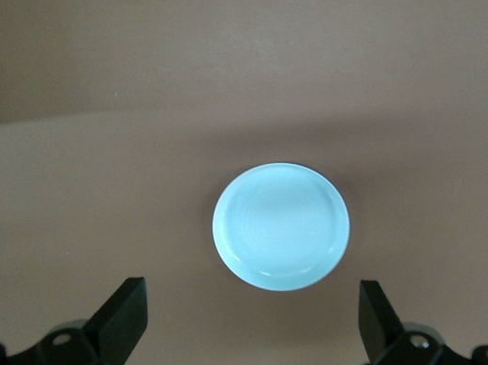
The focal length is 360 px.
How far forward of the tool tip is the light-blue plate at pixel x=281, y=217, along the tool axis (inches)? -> 13.1
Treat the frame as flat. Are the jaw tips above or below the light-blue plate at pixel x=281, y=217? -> below
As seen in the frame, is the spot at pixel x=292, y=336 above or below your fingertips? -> below
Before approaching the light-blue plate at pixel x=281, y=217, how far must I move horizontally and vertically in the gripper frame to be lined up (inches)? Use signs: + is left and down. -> [-0.6, 2.4]
